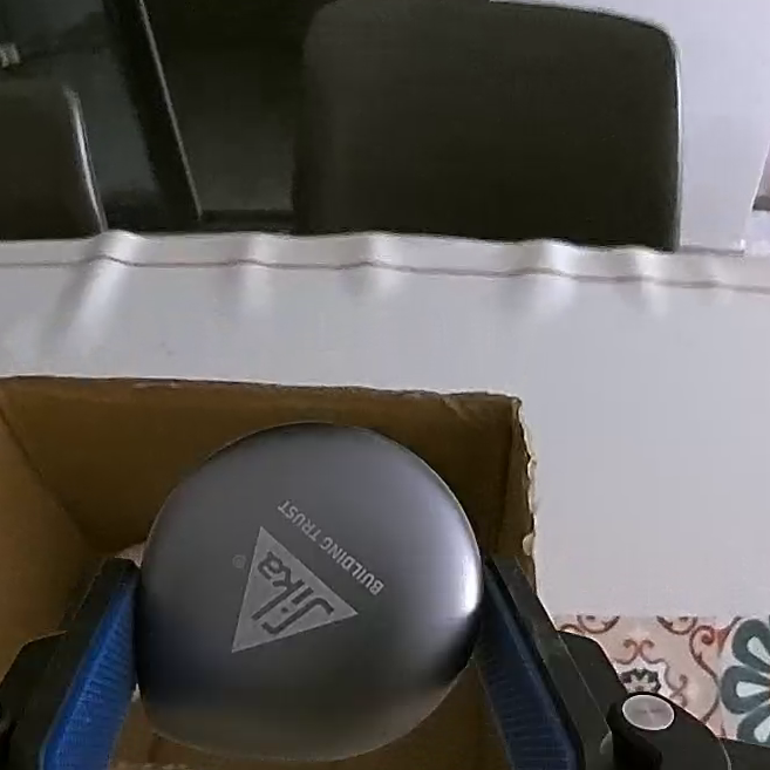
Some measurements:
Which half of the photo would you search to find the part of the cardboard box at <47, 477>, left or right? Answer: left
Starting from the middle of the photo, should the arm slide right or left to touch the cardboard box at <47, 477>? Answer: left
